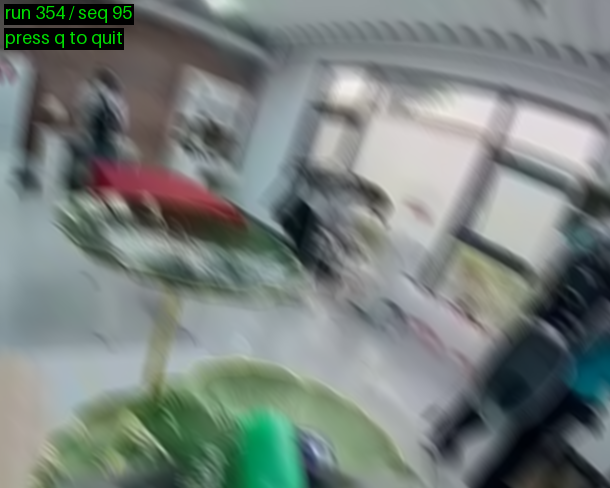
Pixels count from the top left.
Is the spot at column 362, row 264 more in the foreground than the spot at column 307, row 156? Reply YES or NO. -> YES
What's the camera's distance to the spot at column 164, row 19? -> 3.84 m
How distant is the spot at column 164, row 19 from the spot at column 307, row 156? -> 2.79 m
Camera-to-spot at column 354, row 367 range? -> 2.15 m
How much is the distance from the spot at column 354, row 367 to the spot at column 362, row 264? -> 1.25 m
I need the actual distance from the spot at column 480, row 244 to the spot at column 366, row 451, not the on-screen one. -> 3.28 m
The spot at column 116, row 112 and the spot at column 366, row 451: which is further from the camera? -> the spot at column 116, row 112
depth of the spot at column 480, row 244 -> 3.03 m
